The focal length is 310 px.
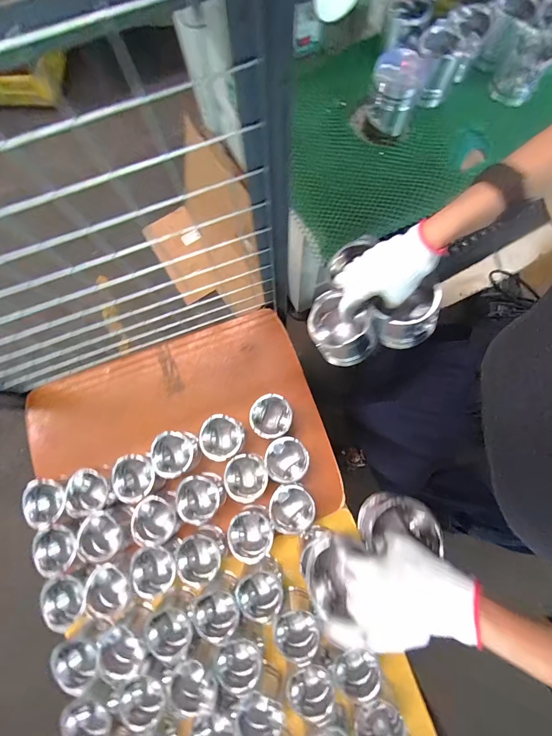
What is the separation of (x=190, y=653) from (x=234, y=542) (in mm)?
232

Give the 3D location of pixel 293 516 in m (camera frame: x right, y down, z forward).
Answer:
(0.038, 0.317, 0.667)

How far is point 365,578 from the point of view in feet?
1.127

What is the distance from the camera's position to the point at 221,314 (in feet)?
2.468

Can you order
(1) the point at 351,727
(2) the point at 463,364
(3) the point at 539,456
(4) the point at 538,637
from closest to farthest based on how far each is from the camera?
(3) the point at 539,456 → (4) the point at 538,637 → (2) the point at 463,364 → (1) the point at 351,727

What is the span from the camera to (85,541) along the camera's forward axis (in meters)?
0.654

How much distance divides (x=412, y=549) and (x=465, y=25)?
3.195 ft

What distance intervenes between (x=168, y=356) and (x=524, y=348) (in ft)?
2.343

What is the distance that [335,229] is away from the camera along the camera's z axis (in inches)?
24.51

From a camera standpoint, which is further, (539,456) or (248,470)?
(248,470)

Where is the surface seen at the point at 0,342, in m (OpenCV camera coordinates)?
(-0.476, -0.044, 0.541)

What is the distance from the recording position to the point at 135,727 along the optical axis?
58.1 centimetres

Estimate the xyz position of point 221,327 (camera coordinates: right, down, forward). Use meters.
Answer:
(-0.139, -0.101, 0.790)

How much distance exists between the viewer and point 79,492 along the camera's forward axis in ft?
2.229

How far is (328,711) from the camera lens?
0.572m

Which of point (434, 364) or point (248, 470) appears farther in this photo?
point (248, 470)

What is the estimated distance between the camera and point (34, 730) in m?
1.048

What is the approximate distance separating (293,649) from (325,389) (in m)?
0.716

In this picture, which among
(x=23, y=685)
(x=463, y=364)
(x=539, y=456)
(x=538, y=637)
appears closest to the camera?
(x=539, y=456)

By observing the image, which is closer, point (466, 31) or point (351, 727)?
point (351, 727)

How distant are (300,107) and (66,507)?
0.960 metres

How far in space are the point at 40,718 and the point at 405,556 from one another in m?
1.555

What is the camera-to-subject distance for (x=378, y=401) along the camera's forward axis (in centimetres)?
64.3
